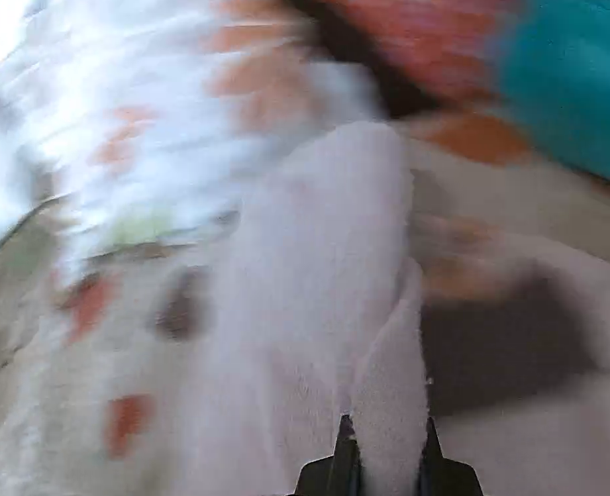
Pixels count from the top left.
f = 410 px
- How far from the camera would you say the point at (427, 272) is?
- About 9.7 inches from the camera.
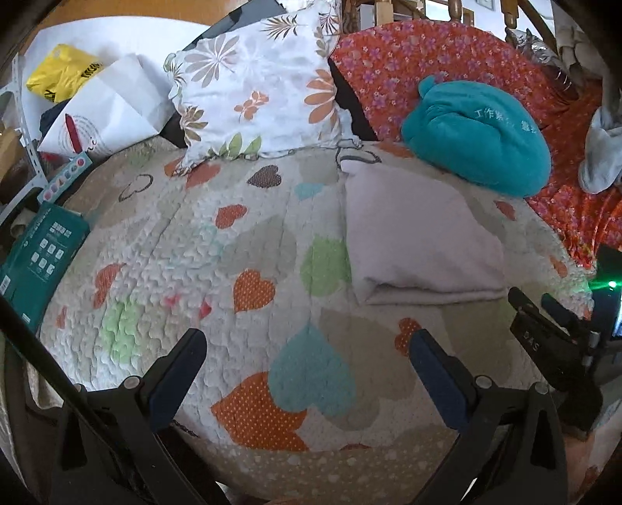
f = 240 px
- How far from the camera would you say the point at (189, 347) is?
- About 3.5 inches from the camera.
